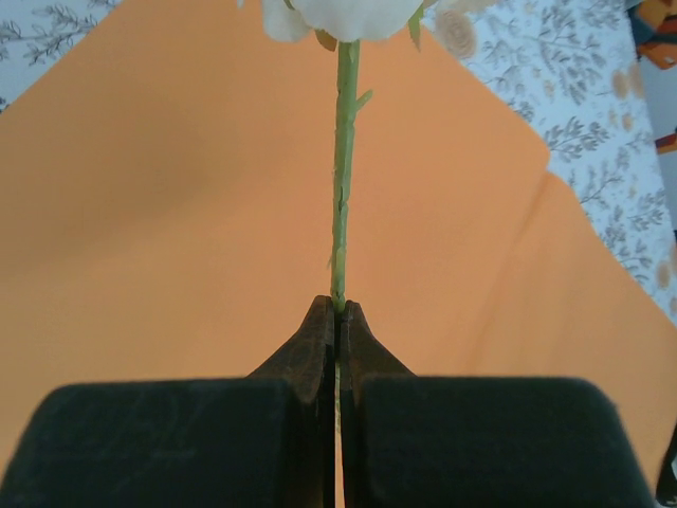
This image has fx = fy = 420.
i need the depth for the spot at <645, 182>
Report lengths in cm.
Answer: about 41.9 cm
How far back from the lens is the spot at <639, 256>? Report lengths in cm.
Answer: about 40.4 cm
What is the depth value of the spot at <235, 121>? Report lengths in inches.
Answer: about 8.2 in
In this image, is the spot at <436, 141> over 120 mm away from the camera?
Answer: yep
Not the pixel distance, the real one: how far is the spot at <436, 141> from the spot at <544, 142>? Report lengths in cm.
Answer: about 12.2 cm
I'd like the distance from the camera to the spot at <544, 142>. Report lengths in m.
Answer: about 0.337 m
